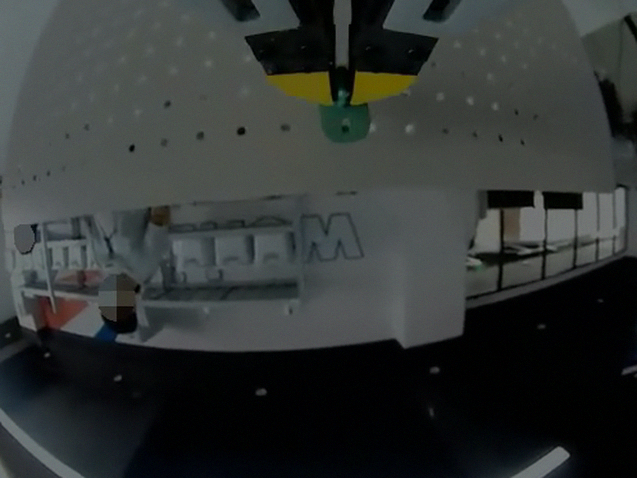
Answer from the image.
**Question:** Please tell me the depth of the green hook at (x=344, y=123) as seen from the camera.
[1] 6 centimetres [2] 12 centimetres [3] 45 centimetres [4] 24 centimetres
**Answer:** 2

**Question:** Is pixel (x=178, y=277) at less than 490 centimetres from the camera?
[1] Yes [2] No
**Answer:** 1

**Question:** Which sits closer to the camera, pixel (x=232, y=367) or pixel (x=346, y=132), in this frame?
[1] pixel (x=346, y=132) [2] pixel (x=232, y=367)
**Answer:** 1

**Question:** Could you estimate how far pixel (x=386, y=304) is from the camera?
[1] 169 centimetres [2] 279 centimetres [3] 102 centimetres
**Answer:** 2

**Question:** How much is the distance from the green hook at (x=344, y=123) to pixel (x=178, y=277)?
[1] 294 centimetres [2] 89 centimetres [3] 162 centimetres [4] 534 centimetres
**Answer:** 1

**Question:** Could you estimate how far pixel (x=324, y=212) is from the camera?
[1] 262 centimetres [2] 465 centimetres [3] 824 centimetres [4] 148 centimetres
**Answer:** 1

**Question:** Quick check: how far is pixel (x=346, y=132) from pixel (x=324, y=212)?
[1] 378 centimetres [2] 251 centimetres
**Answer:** 2

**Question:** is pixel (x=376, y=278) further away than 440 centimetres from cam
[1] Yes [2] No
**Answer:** 2

